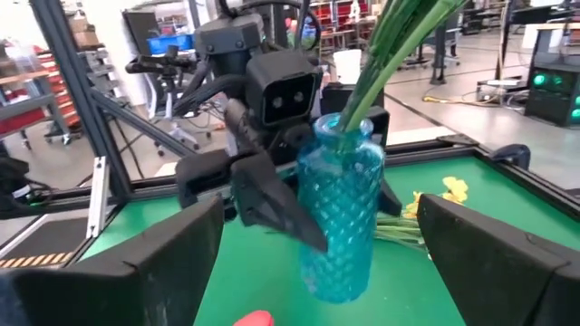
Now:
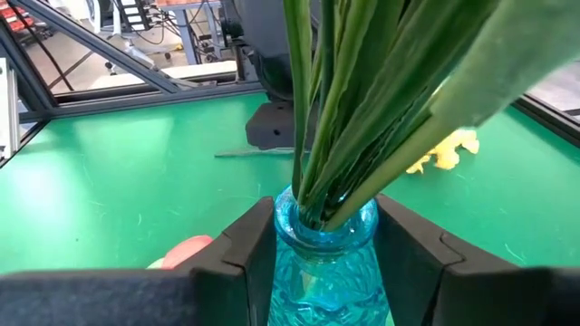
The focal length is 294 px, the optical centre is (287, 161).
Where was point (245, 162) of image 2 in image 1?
[289, 245]
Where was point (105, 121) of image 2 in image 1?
[170, 205]
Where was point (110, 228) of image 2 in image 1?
hidden
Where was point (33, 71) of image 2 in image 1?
[121, 163]
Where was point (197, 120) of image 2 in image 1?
hidden
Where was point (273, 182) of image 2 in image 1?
hidden
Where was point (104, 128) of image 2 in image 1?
[169, 211]
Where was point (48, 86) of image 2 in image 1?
[129, 175]
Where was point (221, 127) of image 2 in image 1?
hidden
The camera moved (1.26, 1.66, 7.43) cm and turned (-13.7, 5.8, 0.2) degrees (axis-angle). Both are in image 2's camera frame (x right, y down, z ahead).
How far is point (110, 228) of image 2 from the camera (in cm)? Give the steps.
In image 1: hidden, so can't triangulate
Estimated depth ≈ 29.9 cm
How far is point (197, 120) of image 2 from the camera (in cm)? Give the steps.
In image 1: hidden, so can't triangulate
Estimated depth ≈ 46.1 cm
